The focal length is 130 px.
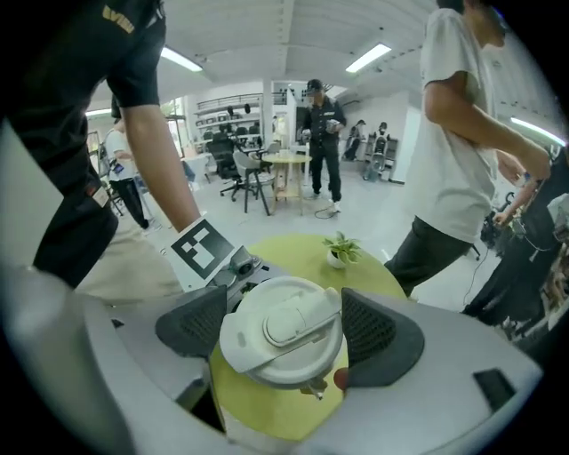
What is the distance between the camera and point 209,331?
62 mm

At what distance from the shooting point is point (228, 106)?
2537 mm

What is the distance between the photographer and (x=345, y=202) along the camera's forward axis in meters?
2.159

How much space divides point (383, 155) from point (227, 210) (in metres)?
4.264

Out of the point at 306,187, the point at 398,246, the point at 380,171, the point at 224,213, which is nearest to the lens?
the point at 398,246

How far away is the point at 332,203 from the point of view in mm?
2092

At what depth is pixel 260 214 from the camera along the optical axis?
5.951 feet

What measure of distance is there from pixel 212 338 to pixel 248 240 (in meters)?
1.394

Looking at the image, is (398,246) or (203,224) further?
(398,246)

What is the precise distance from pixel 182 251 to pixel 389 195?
3.456 meters

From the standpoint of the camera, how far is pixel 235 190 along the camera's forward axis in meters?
2.260

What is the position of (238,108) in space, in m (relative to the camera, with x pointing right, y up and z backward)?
(-1.179, 2.967, -2.727)

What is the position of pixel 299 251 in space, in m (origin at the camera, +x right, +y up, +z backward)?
(0.043, -0.080, -0.385)

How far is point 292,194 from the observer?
5.833ft

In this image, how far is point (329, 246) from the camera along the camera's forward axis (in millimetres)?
313

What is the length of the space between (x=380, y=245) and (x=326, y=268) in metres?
1.416

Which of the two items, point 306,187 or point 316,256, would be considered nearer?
point 316,256
